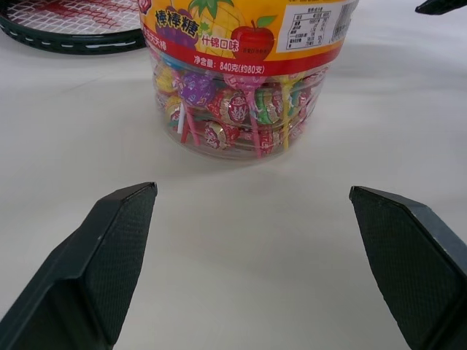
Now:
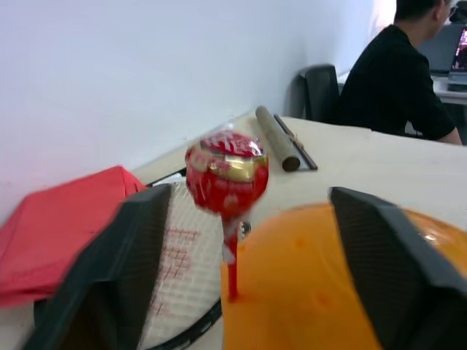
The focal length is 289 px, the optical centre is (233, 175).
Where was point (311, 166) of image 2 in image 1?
out of view
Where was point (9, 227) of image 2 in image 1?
out of view
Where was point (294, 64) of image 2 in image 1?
out of view
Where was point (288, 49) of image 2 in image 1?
out of view
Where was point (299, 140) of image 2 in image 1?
out of view
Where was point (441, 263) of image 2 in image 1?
on the gripper
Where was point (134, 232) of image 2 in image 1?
on the gripper
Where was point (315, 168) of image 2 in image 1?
out of view
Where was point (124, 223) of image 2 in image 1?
on the gripper
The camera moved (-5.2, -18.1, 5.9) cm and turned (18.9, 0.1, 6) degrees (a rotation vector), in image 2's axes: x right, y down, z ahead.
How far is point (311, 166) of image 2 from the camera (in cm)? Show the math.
In image 1: out of view, so can't triangulate
Depth by eye ≈ 61.9 cm
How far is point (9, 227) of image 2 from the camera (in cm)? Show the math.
In image 1: out of view, so can't triangulate
Depth by eye ≈ 42.9 cm
